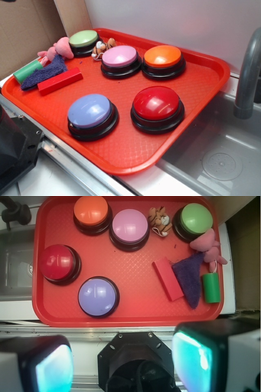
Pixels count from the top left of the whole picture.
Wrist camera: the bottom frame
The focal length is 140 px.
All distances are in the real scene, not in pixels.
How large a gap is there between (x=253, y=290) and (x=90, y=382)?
1.330ft

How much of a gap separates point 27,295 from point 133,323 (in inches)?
9.50

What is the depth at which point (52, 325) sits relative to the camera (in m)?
0.28

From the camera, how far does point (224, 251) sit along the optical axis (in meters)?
0.30

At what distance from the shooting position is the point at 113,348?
26.6 centimetres

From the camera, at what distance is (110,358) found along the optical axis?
10.35 inches

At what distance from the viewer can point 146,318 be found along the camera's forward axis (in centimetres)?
28.1

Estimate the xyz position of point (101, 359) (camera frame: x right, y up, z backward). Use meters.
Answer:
(-0.046, -0.127, -0.267)

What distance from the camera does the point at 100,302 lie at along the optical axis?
0.840ft

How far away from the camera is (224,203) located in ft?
0.81

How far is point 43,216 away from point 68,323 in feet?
0.82

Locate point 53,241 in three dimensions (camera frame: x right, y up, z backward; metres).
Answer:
(-0.158, 0.122, -0.291)

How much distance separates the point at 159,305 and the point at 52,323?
22.9 cm

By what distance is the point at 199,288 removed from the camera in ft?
0.90

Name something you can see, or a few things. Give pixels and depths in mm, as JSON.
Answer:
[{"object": "red block", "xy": [168, 278], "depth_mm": 274}, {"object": "red button", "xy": [59, 263], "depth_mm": 255}]
